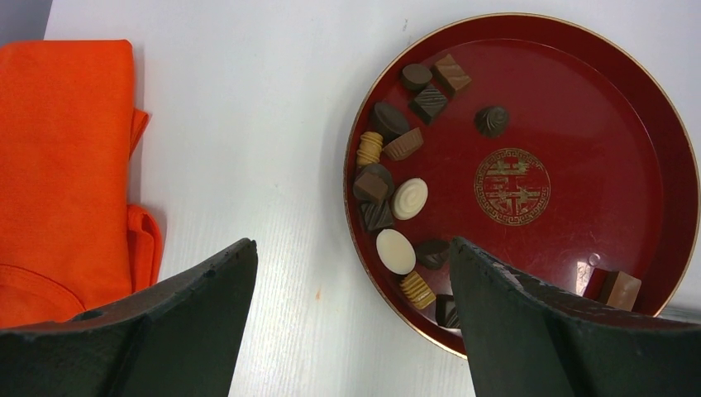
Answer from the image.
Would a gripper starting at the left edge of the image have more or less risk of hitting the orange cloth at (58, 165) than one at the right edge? More
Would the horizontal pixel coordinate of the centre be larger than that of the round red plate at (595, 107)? No
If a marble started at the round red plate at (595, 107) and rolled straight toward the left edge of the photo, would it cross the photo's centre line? Yes
